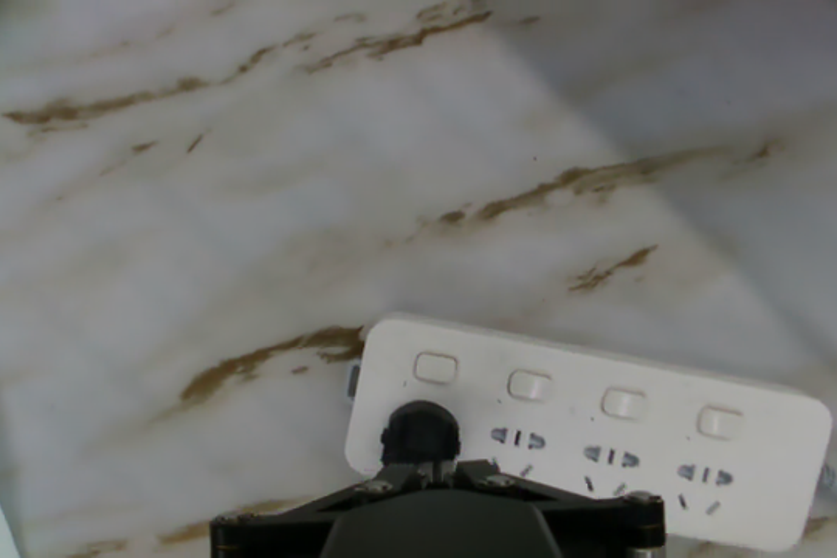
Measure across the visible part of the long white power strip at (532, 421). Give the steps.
Actual span ≈ 20.3 cm
Edge pixels: (358, 388), (817, 477)
Span in pixels = √((817 - 358)² + (477 - 388)²) = 468 px
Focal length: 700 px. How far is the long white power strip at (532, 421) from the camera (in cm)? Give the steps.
Depth = focal length × actual span / span in pixels = 700 × 20.3 / 468 = 30.4 cm
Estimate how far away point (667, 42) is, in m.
0.32
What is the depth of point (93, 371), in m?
0.34
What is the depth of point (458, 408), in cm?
30.5
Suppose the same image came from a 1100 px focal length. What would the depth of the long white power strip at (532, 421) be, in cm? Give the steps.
Depth = focal length × actual span / span in pixels = 1100 × 20.3 / 468 = 47.7 cm
